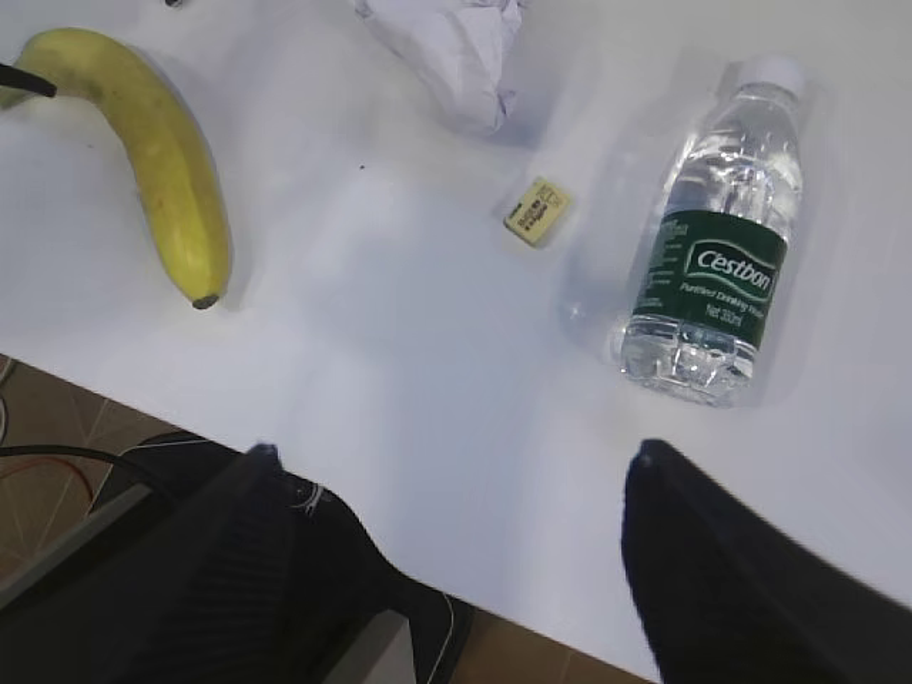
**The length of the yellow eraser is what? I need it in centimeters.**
Roughly 3.3 cm at its longest.

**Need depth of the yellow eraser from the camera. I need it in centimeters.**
The camera is 37.5 cm from the yellow eraser.

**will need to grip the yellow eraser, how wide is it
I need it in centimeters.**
roughly 2.1 cm

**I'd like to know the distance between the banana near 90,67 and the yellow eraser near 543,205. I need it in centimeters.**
It's about 25.5 cm.

